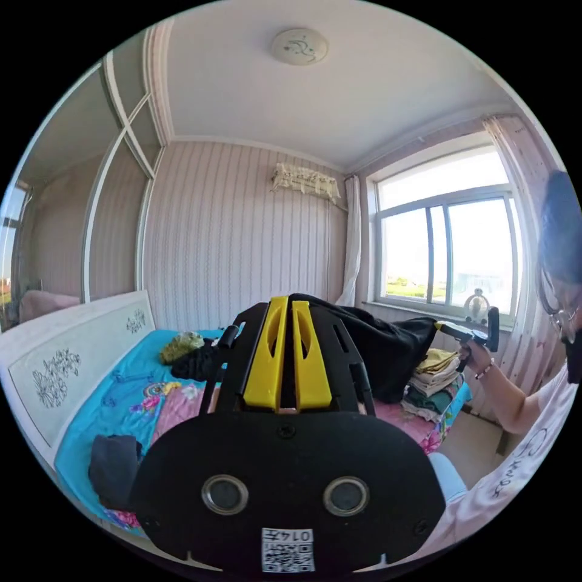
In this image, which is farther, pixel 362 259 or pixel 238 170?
pixel 362 259

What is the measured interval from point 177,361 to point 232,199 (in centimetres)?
219.2

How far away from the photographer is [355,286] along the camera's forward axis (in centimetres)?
287.2

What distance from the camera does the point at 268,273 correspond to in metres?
2.51

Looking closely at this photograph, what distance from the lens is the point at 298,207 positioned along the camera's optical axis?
255.2 cm

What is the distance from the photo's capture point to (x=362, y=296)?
2739mm

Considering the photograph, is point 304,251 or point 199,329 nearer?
point 199,329

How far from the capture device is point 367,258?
262.1 cm

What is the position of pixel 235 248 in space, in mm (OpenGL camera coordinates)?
(-830, 678, -2275)

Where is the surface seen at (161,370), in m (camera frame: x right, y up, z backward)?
(-1.103, -0.610, -1.083)

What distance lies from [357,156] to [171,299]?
3783 millimetres

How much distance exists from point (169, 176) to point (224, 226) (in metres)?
1.23

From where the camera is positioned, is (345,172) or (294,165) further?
(345,172)

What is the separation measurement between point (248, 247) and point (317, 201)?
1436 millimetres

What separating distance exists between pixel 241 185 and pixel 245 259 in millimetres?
1149

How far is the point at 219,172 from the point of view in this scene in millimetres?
1998

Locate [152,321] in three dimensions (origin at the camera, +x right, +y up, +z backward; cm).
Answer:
(-194.5, -34.0, -184.5)

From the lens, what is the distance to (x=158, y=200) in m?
1.73

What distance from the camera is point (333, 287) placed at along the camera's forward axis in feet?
9.78

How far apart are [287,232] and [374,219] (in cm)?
153.4

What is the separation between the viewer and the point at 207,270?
2158mm
